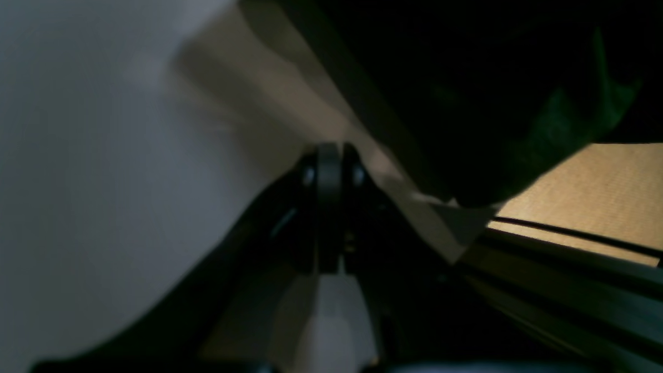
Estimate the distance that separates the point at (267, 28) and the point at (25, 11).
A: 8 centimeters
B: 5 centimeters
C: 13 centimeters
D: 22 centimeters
A

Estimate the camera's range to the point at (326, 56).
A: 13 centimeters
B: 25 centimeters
A

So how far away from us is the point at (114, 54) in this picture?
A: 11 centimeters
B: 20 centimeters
A

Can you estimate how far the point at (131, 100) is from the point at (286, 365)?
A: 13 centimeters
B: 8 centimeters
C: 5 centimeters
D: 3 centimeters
A

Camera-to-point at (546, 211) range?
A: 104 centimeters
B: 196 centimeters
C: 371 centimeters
A

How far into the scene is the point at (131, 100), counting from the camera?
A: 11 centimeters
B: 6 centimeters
A

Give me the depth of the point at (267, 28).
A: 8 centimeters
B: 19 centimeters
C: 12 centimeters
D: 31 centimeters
C

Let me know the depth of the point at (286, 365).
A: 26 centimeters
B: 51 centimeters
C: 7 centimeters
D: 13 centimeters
D

